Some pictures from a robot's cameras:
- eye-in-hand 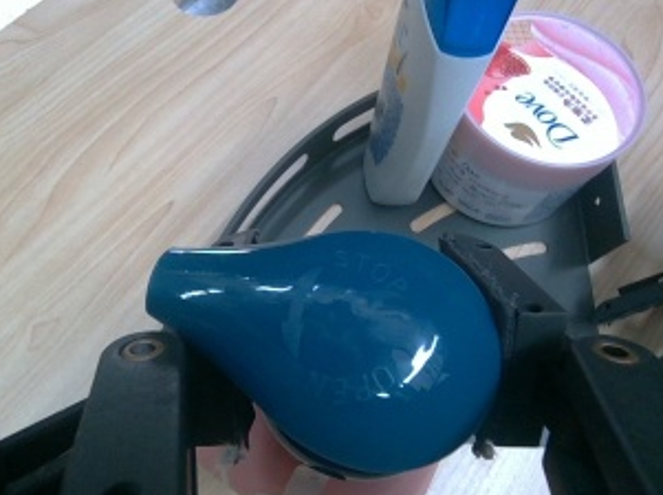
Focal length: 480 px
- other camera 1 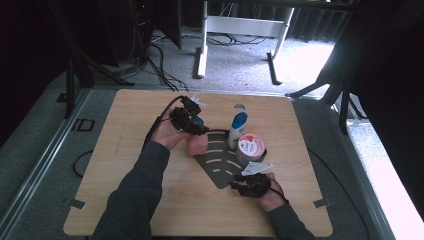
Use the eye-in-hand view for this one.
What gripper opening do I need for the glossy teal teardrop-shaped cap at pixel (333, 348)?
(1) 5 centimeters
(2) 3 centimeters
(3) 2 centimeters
1
